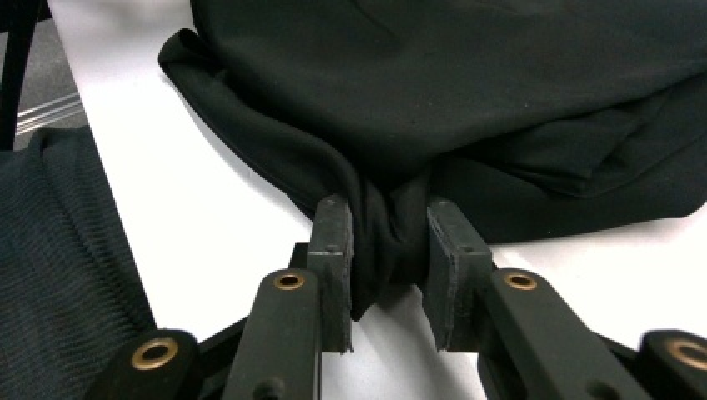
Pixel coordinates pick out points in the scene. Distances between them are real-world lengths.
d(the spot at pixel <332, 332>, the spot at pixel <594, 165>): 0.09 metres.
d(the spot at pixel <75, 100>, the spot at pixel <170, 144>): 1.22 metres.
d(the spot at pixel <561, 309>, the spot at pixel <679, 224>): 0.10 metres.
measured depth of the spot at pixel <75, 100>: 1.07 metres.
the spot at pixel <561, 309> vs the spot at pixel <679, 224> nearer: The spot at pixel <561, 309>.
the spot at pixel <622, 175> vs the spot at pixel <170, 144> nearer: The spot at pixel <622, 175>.
